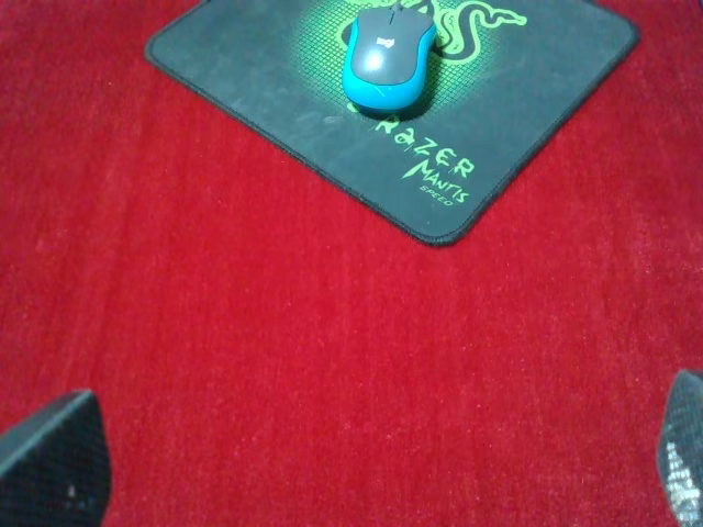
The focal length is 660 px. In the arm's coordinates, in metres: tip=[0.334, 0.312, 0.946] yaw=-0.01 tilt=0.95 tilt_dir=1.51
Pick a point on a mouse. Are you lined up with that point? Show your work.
Mouse: pixel (387, 60)
Where the gripper would land, going straight down: below the image
Offset right in the image ~ 0.030 m
Offset up in the image ~ 0.293 m
Image right, in the arm's axes = (cos(yaw), sin(yaw)) = (cos(-0.01), sin(-0.01)) = (1.000, -0.010)
Image up, in the arm's axes = (-sin(yaw), cos(yaw)) = (0.010, 1.000)
Move = offset right * image right + offset up * image up = 0.030 * (1.000, -0.010) + 0.293 * (0.010, 1.000) = (0.033, 0.293) m
Target = tip + move = (0.334, 0.312) + (0.033, 0.293) = (0.367, 0.605) m
Distance to move = sqrt(0.033**2 + 0.293**2) = 0.295 m
Lined up (within 0.02 m)? 0.295 >= 0.02, so no
